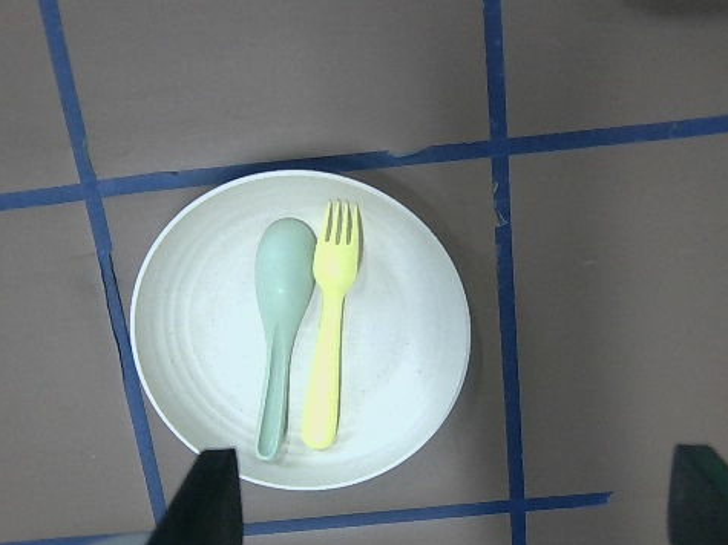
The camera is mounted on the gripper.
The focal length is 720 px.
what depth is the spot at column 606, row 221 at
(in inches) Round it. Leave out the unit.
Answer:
17
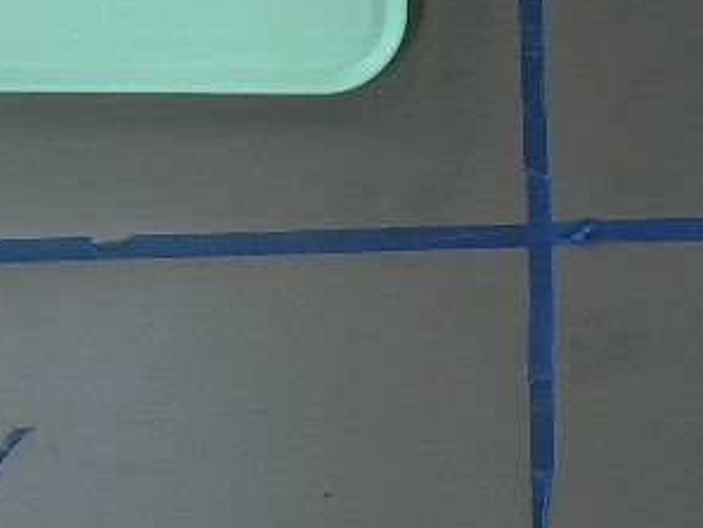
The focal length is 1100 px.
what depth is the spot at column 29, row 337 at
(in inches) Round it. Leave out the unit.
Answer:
19
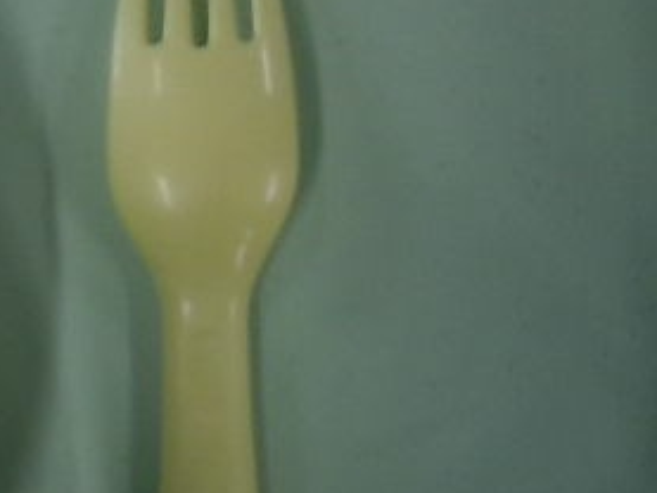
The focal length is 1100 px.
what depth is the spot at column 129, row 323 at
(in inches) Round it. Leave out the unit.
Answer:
6
